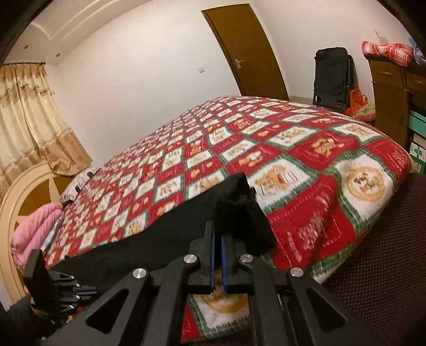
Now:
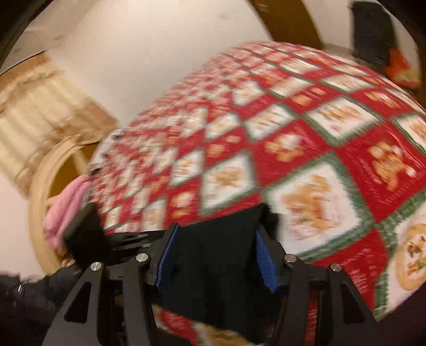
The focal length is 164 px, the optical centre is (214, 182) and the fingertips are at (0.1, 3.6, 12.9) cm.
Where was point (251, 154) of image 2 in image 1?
[225, 169]
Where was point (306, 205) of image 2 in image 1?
[272, 179]
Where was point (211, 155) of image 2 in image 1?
[189, 177]
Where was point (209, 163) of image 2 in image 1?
[189, 182]
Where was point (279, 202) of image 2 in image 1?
[253, 184]
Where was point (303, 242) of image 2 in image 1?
[275, 196]
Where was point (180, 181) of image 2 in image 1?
[162, 198]
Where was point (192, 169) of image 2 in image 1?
[173, 189]
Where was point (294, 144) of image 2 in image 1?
[258, 156]
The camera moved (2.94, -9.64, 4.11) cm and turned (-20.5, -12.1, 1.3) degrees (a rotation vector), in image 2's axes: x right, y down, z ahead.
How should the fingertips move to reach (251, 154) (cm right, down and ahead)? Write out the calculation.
In image 1: (225, 169)
Lens distortion: small
With the camera's turn undone = (225, 169) rotated by (20.5, 12.1, -1.3) degrees = (263, 103)
Parallax in y = 103 − 154 = -51 px
Pixels from centre = 103 − 182 = -79 px
Depth = (focal length × move down − pixels from centre × move ahead) / parallax = (164 × (-9.64) − (-79) × 4.11) / (-51) = (-1580.96 − (-324.69)) / (-51) = -1256.27 / (-51) = 24.6 cm
Right of the camera ≈ 5.8 cm
Down from the camera ≈ -4.4 cm
From the fingertips = (right, down, depth) − fingertips = (5.8, -4.4, 24.6) − (0.1, 3.6, 12.9) = (5.7, -8.0, 11.7) cm
Between the fingers? no
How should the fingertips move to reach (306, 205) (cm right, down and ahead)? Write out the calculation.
In image 1: (272, 179)
Lens distortion: large, but it has little effect on this depth
With the camera's turn undone = (272, 179) rotated by (20.5, 12.1, -1.3) degrees = (321, 111)
Parallax in y = 111 − 205 = -94 px
Pixels from centre = 111 − 182 = -71 px
Depth = (focal length × move down − pixels from centre × move ahead) / parallax = (164 × (-9.64) − (-71) × 4.11) / (-94) = (-1580.96 − (-291.81)) / (-94) = -1289.15 / (-94) = 13.7 cm
Right of the camera ≈ 8.7 cm
Down from the camera ≈ 2.1 cm
From the fingertips = (right, down, depth) − fingertips = (8.7, 2.1, 13.7) − (0.1, 3.6, 12.9) = (8.6, -1.5, 0.8) cm
Between the fingers? no
